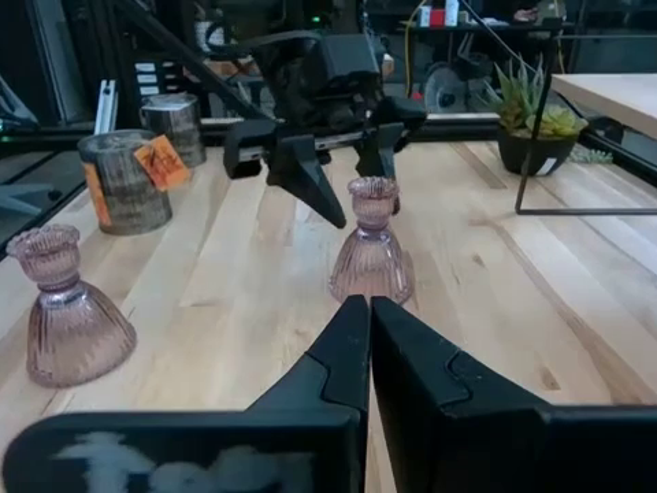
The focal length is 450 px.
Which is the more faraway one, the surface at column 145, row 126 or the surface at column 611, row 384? The surface at column 145, row 126.
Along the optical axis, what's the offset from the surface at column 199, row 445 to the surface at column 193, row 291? 34.0 cm.
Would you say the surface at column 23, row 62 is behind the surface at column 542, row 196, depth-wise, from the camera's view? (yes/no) Yes.
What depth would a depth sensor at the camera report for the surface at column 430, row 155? 66.8 cm.
